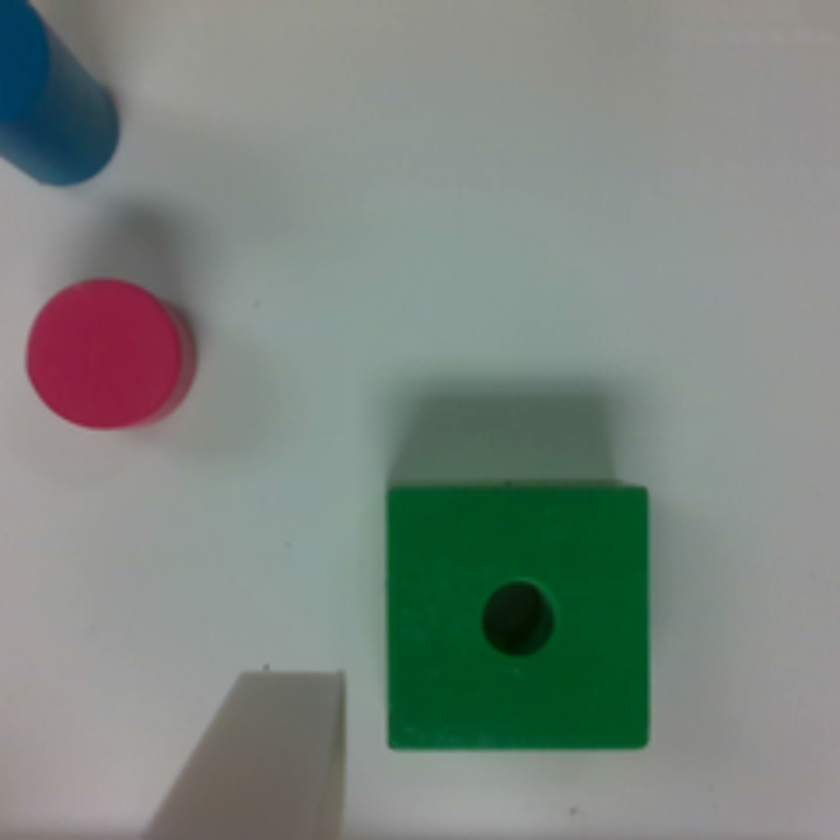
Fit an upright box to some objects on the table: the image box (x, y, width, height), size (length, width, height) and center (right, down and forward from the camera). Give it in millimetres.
1. green cube: [388, 483, 263, 266]; [58, 58, 32]; [21, 44, 259] mm

